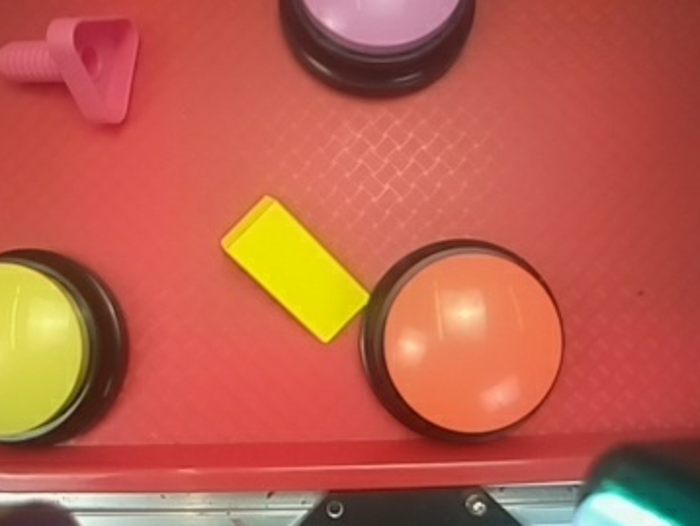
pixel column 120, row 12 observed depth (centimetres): 31
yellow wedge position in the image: column 296, row 266
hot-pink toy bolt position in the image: column 77, row 61
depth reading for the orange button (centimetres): 25
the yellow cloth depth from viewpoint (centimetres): Not in this picture.
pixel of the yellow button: column 6, row 350
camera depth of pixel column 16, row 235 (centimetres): 30
